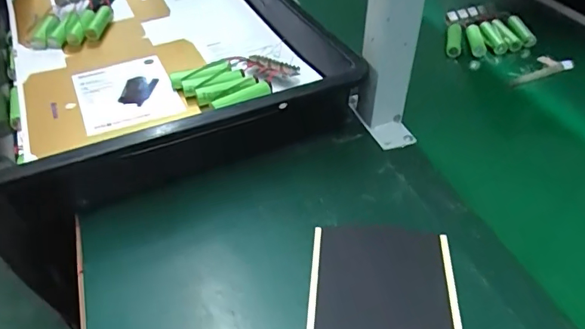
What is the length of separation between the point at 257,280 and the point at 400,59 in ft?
0.801

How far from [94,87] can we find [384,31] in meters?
0.330

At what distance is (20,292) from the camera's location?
131.1 cm

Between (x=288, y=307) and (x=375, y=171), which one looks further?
(x=375, y=171)

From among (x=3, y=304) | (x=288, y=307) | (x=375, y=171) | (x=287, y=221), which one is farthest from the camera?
(x=3, y=304)

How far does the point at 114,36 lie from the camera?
0.629 m

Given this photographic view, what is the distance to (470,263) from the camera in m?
0.379

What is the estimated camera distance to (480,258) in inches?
14.83

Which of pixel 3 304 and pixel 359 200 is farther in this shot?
pixel 3 304

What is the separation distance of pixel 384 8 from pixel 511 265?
0.781 ft

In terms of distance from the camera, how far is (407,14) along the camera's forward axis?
421 millimetres

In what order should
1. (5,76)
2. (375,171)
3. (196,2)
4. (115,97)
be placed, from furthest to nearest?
(196,2) → (5,76) → (115,97) → (375,171)

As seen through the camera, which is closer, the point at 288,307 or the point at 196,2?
the point at 288,307

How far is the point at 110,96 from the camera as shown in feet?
1.735

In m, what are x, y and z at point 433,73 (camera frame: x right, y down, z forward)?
(0.192, -0.124, 0.647)

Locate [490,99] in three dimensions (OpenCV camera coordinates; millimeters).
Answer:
(265, -87, 634)

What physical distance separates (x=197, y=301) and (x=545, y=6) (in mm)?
640

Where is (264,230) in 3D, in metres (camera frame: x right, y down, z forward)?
(-0.023, 0.055, 0.389)

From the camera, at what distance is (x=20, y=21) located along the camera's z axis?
2.512 feet

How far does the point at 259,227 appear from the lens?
39.2cm

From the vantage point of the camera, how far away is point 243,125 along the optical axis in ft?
1.376

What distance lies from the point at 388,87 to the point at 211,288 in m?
0.257

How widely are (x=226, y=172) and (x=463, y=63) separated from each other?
382 millimetres
